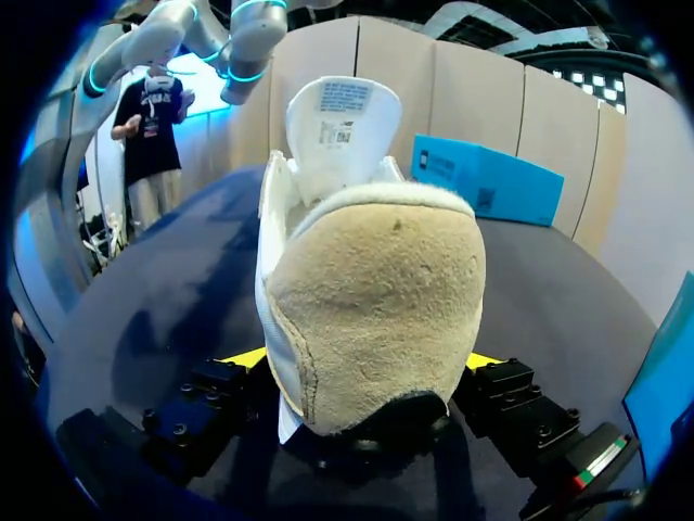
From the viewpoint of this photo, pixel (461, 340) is 6.0 cm away.
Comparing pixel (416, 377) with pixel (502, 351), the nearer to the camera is pixel (416, 377).
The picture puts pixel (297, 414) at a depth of 6.1 cm.
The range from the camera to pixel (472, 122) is 144.7 cm.
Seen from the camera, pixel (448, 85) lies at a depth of 132.4 cm.
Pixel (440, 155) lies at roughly 47.8 cm from the camera.
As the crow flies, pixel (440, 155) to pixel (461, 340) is 53.1 cm.
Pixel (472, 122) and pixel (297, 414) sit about 207.9 cm from each other.
